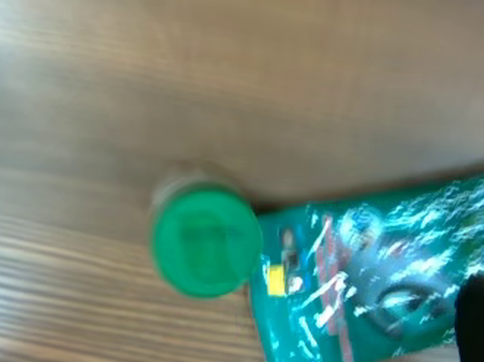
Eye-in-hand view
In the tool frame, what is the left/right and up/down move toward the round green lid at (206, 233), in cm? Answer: Shift 0.3 centimeters to the left and 10.9 centimeters down.
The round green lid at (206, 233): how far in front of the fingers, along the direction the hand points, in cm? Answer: Close to 16.5 centimeters.
